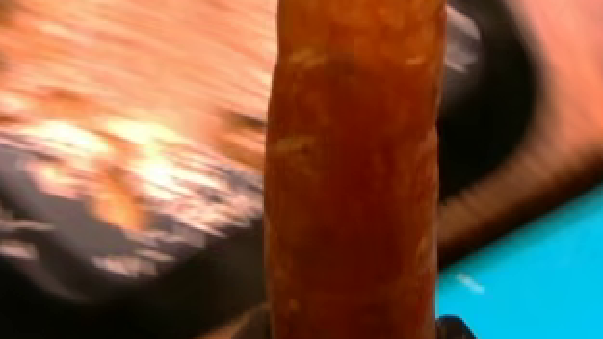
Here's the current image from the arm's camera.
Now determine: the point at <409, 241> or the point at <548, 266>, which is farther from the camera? point at <548, 266>
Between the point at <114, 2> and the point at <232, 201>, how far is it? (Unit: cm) 7.2
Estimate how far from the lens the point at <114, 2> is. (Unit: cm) 16.5
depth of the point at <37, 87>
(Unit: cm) 18.0
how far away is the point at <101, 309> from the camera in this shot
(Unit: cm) 22.8
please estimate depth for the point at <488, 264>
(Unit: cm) 21.8
